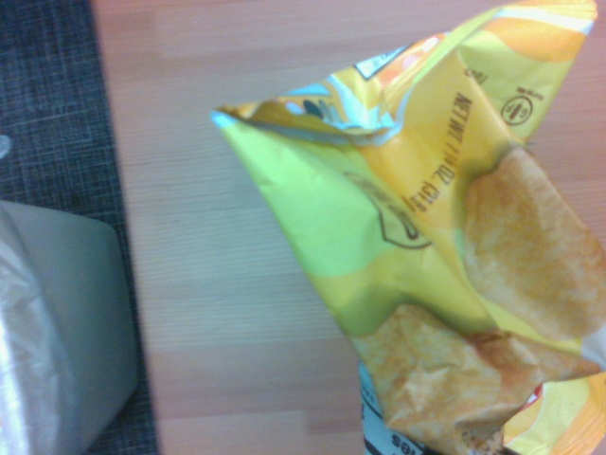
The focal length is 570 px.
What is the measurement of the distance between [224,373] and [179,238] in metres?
0.084

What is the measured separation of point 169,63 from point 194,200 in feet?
0.272

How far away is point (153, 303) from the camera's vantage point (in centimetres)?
34.1

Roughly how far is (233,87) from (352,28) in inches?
3.11

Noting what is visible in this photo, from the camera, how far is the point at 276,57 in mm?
343

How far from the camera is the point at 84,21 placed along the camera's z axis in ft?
2.936

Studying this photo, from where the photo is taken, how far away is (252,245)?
0.341 meters

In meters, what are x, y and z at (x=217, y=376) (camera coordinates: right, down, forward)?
(-0.051, 0.091, 0.339)

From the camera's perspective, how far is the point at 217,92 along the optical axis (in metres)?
0.344

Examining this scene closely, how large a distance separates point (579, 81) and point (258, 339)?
9.43 inches

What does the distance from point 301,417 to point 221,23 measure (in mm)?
238

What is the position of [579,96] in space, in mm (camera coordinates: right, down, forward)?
(159, -73, 335)

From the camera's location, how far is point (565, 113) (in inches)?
13.16

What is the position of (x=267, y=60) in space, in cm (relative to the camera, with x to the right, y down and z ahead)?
(-2.2, -9.6, 34.3)

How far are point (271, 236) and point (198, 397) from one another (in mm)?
103

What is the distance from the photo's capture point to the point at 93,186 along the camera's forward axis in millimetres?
882

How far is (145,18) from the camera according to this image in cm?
34.6

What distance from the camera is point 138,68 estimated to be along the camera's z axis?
13.60 inches
